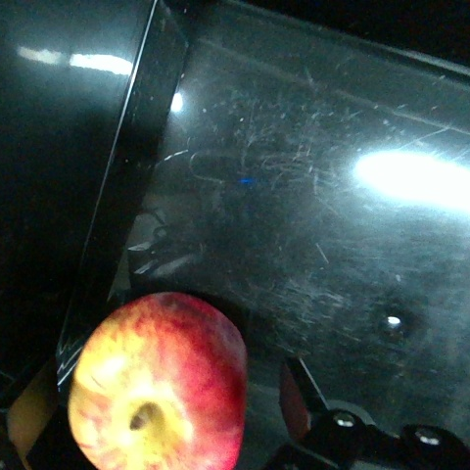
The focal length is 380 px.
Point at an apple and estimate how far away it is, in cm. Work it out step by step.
Position in the image: (158, 397)
Endpoints: (73, 381), (246, 381)
Size in the image = 246 - 73 = 173 px
Physical size ≈ 6.3 cm
Distance from the camera = focal length * physical size / size in the image = 380 * 6.3 / 173 = 13.8 cm
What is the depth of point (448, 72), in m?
0.15
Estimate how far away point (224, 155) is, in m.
0.17
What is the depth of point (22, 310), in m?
0.15
